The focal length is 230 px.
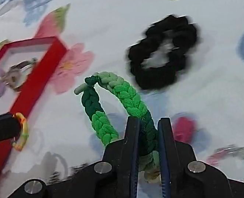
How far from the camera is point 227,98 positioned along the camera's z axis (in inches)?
6.98

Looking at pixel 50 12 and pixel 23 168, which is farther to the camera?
pixel 50 12

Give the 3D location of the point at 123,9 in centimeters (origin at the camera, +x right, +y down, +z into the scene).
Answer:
(0.0, -12.4, 30.1)

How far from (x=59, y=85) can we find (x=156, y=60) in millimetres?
141

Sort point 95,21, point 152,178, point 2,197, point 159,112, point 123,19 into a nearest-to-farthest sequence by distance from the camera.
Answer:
point 152,178 → point 159,112 → point 2,197 → point 123,19 → point 95,21

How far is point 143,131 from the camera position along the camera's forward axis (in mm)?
128

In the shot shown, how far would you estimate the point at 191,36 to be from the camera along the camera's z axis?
0.670 feet

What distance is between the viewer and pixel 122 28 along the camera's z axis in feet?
0.933

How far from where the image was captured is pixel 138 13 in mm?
281

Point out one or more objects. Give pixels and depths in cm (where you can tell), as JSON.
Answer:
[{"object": "green braided band", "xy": [115, 99]}, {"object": "black scrunchie", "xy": [163, 51], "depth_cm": 21.8}, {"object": "tray", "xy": [30, 91], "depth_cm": 28.9}]

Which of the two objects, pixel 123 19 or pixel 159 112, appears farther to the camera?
pixel 123 19

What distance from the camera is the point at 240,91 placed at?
173mm

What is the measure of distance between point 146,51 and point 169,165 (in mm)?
154

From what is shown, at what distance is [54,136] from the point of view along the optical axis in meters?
0.250

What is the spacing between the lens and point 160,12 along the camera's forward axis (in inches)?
10.41

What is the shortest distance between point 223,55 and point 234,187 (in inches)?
6.24

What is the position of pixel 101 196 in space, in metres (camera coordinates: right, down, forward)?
(-0.007, 0.033, 0.072)

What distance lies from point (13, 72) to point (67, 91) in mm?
146
